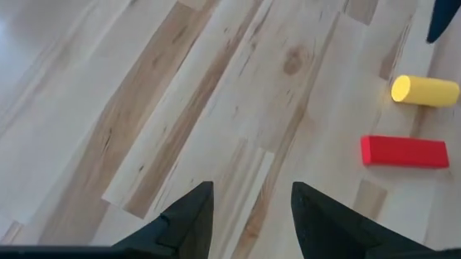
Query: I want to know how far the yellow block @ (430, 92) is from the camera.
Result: Roughly 29.0 centimeters
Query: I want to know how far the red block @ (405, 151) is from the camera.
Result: Roughly 28.1 centimeters
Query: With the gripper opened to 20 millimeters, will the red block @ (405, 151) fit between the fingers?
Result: Nope
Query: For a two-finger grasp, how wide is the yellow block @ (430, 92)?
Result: Roughly 2.9 centimeters
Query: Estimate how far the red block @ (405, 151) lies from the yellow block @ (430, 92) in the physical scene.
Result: Roughly 7.4 centimeters
